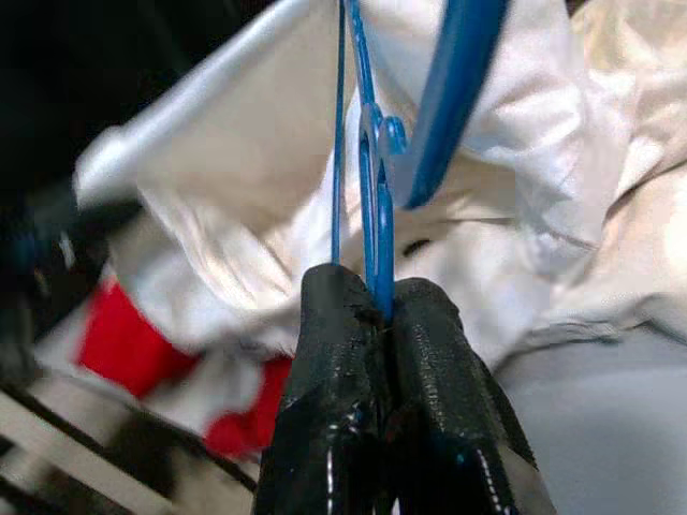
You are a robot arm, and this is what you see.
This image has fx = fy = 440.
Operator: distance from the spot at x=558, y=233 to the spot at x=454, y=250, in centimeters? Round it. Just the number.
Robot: 6
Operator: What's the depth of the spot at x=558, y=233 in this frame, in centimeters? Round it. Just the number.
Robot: 20
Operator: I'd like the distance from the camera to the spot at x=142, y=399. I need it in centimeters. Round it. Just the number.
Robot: 44
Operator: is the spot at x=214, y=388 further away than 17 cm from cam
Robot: Yes
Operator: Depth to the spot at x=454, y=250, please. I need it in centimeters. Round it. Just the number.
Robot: 25
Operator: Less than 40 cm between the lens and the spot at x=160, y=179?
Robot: Yes
